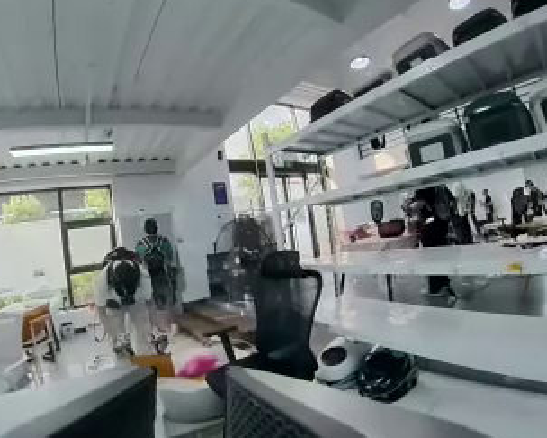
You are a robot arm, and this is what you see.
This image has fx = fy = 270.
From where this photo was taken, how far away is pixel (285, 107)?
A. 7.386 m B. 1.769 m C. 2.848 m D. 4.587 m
A
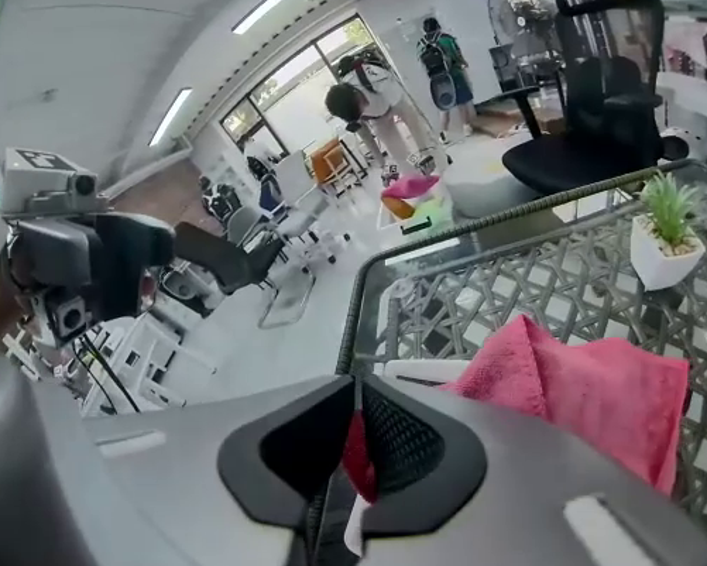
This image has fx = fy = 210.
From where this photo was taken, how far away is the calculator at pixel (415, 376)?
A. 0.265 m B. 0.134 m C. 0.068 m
B
